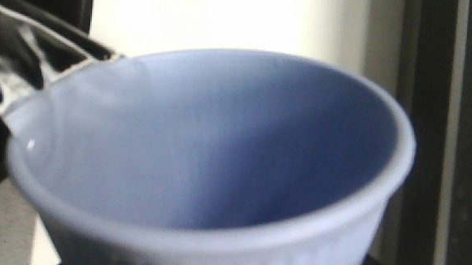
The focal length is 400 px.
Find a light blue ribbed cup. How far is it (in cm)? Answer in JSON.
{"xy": [210, 188], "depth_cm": 13.7}
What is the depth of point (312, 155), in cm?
11.5
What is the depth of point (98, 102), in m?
0.11
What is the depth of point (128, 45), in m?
0.38
